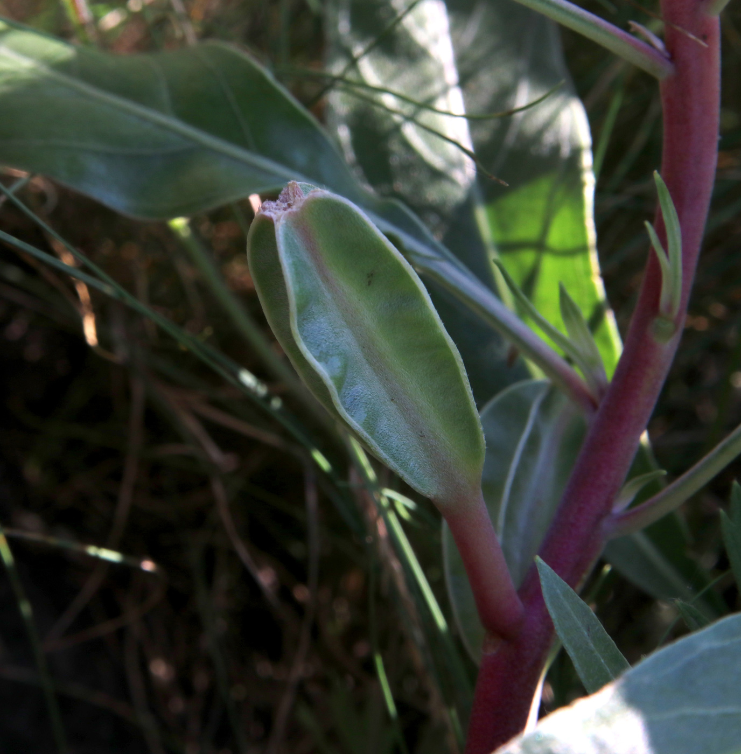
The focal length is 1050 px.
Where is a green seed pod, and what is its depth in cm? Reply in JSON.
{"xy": [367, 339], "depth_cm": 11.6}
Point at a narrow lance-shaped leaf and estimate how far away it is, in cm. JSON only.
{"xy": [517, 486], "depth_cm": 15.7}
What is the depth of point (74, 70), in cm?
18.1
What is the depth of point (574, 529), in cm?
14.3
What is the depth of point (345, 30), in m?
0.20
